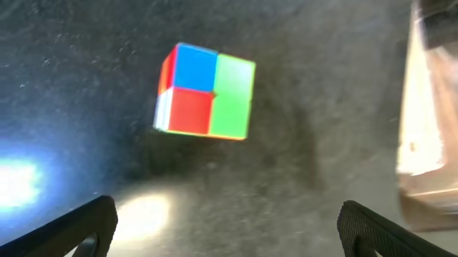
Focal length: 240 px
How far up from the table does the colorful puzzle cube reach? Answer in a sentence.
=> Its top is 50mm up.
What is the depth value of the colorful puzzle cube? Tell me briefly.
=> Roughly 133mm from the viewpoint.
